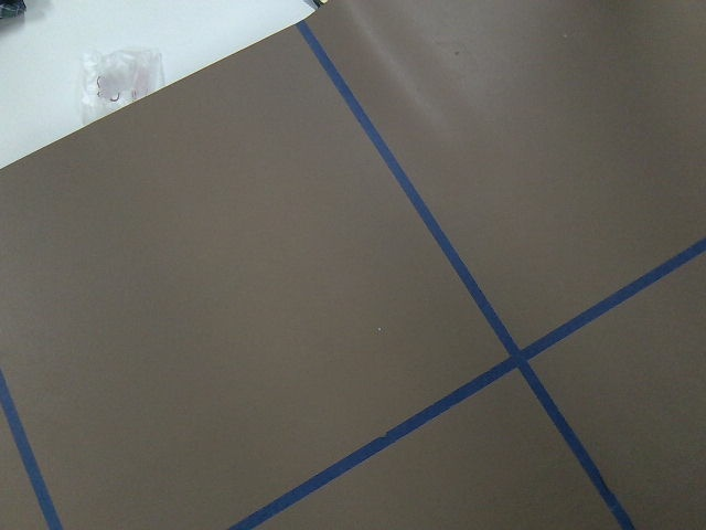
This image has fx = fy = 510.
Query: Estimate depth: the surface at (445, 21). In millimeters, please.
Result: 532 millimeters
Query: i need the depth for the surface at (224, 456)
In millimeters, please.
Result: 432 millimeters
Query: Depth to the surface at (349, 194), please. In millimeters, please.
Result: 488 millimeters
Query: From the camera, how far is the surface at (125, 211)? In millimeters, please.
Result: 487 millimeters
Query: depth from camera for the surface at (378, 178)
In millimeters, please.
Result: 491 millimeters
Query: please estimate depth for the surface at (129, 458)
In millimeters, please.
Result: 433 millimeters
